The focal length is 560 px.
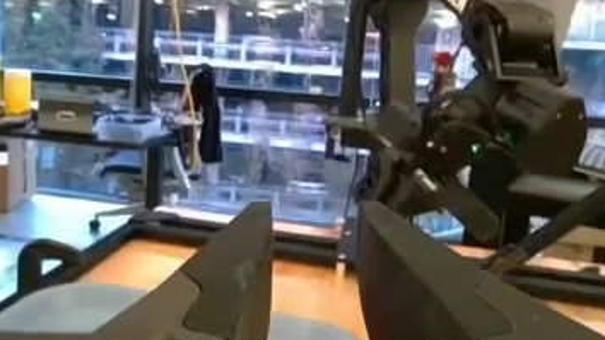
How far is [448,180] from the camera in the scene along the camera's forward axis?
1.864 ft

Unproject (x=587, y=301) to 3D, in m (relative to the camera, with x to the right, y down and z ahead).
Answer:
(0.358, 0.165, 0.738)

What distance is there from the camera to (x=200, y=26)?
317.9 cm

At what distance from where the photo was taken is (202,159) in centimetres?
310.5

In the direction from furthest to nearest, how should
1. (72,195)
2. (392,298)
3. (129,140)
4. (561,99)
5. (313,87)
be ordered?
(72,195), (313,87), (129,140), (561,99), (392,298)

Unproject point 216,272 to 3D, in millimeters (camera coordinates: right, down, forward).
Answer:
(-12, 14, 74)

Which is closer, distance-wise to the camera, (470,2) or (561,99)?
(561,99)

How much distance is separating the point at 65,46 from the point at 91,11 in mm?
279

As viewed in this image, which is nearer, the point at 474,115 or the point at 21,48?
the point at 474,115

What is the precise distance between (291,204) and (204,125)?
0.69 meters

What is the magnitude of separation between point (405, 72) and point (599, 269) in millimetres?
395

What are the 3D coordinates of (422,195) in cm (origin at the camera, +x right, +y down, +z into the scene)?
(12.1, 2.5, 57.6)

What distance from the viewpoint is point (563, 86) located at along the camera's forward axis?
55.0 centimetres

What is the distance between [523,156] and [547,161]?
20 millimetres

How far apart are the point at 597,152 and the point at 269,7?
2195mm

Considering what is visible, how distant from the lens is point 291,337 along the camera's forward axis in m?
0.57

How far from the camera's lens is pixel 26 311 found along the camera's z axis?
54.0cm

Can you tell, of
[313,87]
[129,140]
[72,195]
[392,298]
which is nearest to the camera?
[392,298]

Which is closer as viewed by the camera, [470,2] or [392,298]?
[392,298]

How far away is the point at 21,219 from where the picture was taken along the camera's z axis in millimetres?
3119

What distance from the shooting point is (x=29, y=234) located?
2937 mm

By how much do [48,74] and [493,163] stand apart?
3.31m

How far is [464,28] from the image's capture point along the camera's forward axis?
23.85 inches
